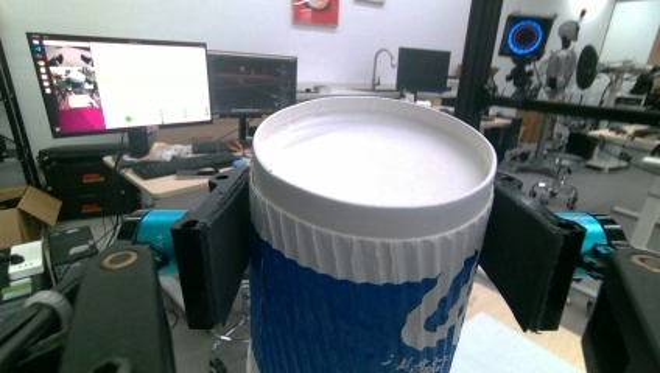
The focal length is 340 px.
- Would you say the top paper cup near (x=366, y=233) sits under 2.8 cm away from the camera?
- no
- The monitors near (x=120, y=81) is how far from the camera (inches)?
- 52.2 in
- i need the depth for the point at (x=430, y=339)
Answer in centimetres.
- 8.0 cm
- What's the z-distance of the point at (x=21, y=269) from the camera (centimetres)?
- 114.4 cm
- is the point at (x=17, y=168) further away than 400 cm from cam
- no
